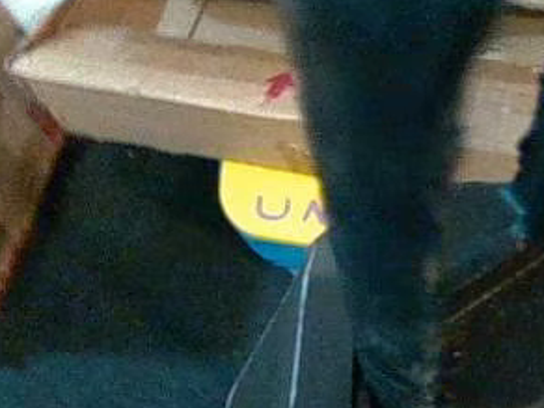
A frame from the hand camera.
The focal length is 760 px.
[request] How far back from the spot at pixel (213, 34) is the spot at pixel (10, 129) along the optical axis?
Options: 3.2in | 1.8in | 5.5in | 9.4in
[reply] 9.4in
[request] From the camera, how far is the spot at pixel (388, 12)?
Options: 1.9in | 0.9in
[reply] 1.9in
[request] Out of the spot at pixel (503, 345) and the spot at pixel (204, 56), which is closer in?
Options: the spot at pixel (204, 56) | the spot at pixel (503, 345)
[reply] the spot at pixel (503, 345)
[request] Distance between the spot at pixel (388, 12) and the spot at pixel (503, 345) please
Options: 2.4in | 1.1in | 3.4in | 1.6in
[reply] 1.1in
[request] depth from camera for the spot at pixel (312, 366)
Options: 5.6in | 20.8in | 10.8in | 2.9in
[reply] 2.9in
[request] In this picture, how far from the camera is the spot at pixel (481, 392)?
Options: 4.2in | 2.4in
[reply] 2.4in
